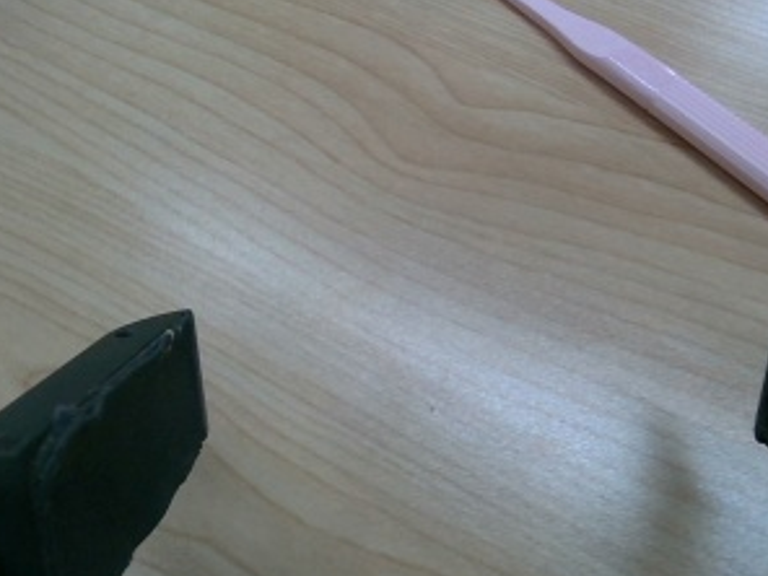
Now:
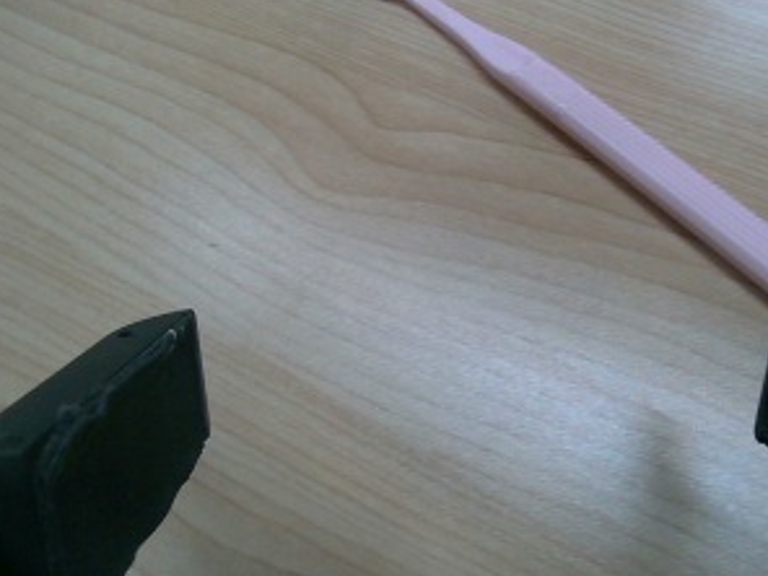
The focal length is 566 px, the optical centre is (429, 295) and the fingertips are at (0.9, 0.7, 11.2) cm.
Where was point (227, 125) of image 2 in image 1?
[301, 95]
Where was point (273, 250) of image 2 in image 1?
[352, 220]
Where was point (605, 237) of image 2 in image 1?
[702, 222]
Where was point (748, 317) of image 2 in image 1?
out of view
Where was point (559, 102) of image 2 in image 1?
[653, 88]
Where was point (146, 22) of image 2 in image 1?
out of view
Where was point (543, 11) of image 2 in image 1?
[625, 0]
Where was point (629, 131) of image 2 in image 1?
[726, 117]
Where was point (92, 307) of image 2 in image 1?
[159, 270]
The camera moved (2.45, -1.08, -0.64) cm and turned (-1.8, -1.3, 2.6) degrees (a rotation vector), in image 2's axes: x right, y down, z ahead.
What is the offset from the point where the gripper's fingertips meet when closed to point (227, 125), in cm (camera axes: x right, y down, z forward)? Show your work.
Same point in image 1: (301, 95)
Lens distortion: small
With the camera's turn undone = (301, 95) rotated by (1.8, 1.3, -2.6) degrees = (304, 82)
Disparity in x = 304 - 227 = 77 px
Pixels from centre = 304 - 429 = -125 px
Depth = (focal length · move right - pixels from centre · move ahead) / disparity = (566 · 2.45 - (-125) · (-0.64)) / 77 = (1386.7 - 80) / 77 = 1306.7 / 77 = 17.0 cm
Right of the camera = (x - centre x) · depth / focal length = (227 - 429) · 17.0 / 566 = -6.1 cm
Down from the camera = (y - centre y) · depth / focal length = (125 - 295) · 17.0 / 566 = -5.1 cm
From the fingertips = (right, down, depth) - fingertips = (-6.1, -5.1, 17.0) - (0.9, 0.7, 11.2) = (-7.0, -5.8, 5.8) cm
Between the fingers? no
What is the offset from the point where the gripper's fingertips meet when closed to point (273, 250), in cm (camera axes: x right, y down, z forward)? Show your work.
Same point in image 1: (352, 220)
Lens distortion: small
With the camera's turn undone = (352, 220) rotated by (1.8, 1.3, -2.6) degrees = (361, 205)
Disparity in x = 361 - 273 = 88 px
Pixels from centre = 361 - 429 = -68 px
Depth = (focal length · move right - pixels from centre · move ahead) / disparity = (566 · 2.45 - (-68) · (-0.64)) / 88 = (1386.7 - 43.52) / 88 = 1343.18 / 88 = 15.3 cm
Right of the camera = (x - centre x) · depth / focal length = (273 - 429) · 15.3 / 566 = -4.2 cm
Down from the camera = (y - centre y) · depth / focal length = (250 - 295) · 15.3 / 566 = -1.2 cm
From the fingertips = (right, down, depth) - fingertips = (-4.2, -1.2, 15.3) - (0.9, 0.7, 11.2) = (-5.1, -1.9, 4.1) cm
Between the fingers? no
